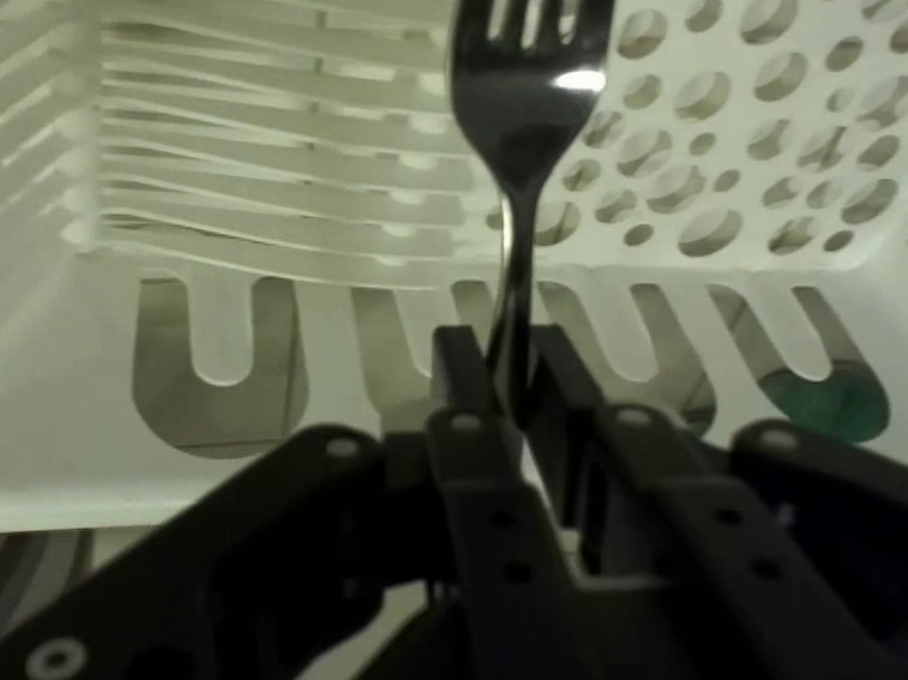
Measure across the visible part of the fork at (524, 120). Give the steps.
Physical size ≈ 2.2 cm
Endpoints: (451, 107), (581, 131)
Apparent size = √((581 − 451)² + (131 − 107)²) = 132 px
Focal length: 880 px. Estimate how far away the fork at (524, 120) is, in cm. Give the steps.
Distance from the camera = focal length × physical size ÷ apparent size = 880 × 2.2 ÷ 132 = 14.7 cm
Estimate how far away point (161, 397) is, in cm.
29.6
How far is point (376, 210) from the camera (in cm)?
32.5
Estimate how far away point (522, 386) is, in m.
0.166
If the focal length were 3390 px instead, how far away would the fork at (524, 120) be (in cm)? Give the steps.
Distance from the camera = focal length × physical size ÷ apparent size = 3390 × 2.2 ÷ 132 = 56.5 cm
